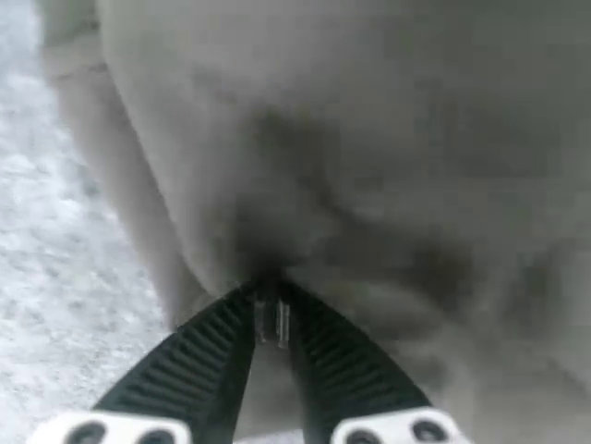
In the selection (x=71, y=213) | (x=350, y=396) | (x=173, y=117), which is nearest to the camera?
(x=350, y=396)

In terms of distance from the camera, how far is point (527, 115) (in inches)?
3.94

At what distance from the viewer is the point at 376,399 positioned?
85 mm

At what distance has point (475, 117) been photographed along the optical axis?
10.1cm

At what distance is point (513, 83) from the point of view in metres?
0.098

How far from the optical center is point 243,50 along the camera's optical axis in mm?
97

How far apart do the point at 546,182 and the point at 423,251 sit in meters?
0.036

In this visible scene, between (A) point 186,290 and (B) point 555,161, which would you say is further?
(A) point 186,290

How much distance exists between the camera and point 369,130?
10.5cm

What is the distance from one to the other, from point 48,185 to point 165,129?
0.045 meters

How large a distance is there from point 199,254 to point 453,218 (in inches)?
3.00

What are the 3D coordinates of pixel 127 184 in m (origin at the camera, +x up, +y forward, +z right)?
(0.011, 0.118, -0.050)

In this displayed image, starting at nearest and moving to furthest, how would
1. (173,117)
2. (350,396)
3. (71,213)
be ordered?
1. (350,396)
2. (173,117)
3. (71,213)

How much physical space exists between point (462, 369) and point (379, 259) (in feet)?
0.156

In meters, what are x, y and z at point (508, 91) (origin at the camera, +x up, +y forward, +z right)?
(0.031, 0.098, 0.048)

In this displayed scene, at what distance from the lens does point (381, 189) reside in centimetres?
11.3

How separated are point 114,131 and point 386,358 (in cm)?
8.9

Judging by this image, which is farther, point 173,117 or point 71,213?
point 71,213

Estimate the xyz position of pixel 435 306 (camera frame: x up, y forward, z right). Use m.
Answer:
(-0.026, 0.127, 0.040)

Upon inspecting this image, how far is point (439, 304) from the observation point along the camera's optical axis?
0.417ft

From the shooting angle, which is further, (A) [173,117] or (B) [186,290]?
(B) [186,290]

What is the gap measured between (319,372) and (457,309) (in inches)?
2.20

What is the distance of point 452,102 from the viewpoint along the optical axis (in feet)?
0.327
